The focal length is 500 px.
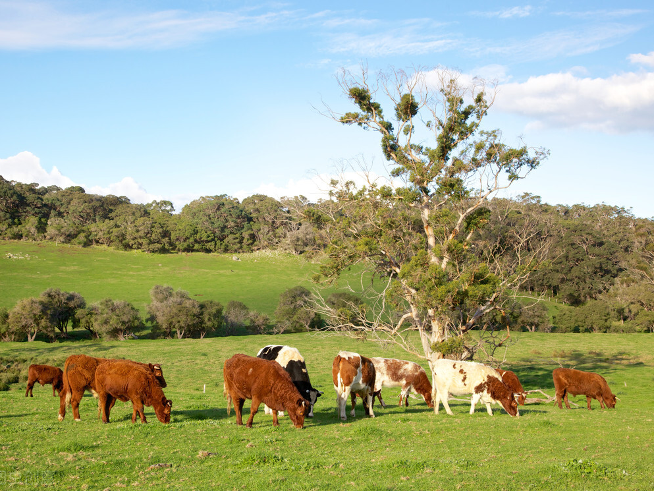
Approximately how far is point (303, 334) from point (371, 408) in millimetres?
38544

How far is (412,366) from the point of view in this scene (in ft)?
54.8

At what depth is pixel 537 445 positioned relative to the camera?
10606 mm

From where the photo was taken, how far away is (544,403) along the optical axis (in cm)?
2212

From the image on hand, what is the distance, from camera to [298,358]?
48.0ft

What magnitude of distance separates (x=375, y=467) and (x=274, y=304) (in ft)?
184

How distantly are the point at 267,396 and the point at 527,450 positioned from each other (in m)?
5.88

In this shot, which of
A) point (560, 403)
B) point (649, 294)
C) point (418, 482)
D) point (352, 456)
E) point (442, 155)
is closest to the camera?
point (418, 482)

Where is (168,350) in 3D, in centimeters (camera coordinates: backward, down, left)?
(-4168, 881, 1336)

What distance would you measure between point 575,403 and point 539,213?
204 feet

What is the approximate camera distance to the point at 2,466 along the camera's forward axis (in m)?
7.92

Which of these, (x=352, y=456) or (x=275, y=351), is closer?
(x=352, y=456)

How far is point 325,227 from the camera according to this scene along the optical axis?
2669 cm

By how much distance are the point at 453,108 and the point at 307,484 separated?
20.8 metres

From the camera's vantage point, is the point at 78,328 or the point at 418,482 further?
the point at 78,328

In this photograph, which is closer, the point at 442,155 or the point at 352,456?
the point at 352,456

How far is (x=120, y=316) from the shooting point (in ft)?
157

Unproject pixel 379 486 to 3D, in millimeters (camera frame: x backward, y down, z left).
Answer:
(-7510, 3651, -798)

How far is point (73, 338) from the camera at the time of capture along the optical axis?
47498mm

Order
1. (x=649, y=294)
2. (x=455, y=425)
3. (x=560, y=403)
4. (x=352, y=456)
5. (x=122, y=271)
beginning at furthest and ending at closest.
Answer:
1. (x=122, y=271)
2. (x=649, y=294)
3. (x=560, y=403)
4. (x=455, y=425)
5. (x=352, y=456)

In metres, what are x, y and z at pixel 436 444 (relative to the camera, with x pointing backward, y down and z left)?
(-10.69, 4.29, -2.37)

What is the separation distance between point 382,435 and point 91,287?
6516cm

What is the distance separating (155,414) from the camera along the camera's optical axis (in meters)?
13.1
